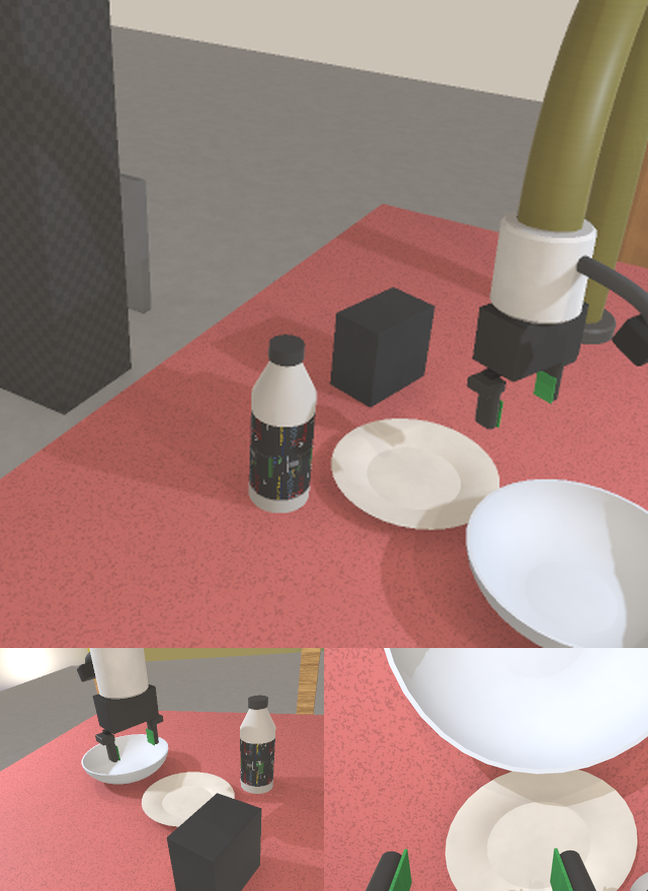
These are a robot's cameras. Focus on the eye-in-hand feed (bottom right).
> The plate near (x=535, y=823) is how far from the spot at (x=486, y=858) in metres?
About 0.054 m
> how far between the spot at (x=397, y=742) and the spot at (x=623, y=732)
I need it in metres.
About 0.160 m
> Please give distance of the spot at (x=526, y=698) from the spot at (x=473, y=667). I need it in metres.
About 0.043 m
> Between the spot at (x=324, y=833) and the spot at (x=605, y=701), how far is it in metres?
About 0.248 m
> Which is nearer to the camera, would you say: the spot at (x=623, y=732) or the plate near (x=535, y=823)?
The spot at (x=623, y=732)
> How far off is the spot at (x=486, y=858) from whoever took this picture in metres?
About 0.251 m
> What's the depth of the spot at (x=526, y=698) in this frame in metres?
About 0.203 m
> depth of the spot at (x=324, y=833) relative to the spot at (x=605, y=701), how much more
I need it in metres.
About 0.052 m
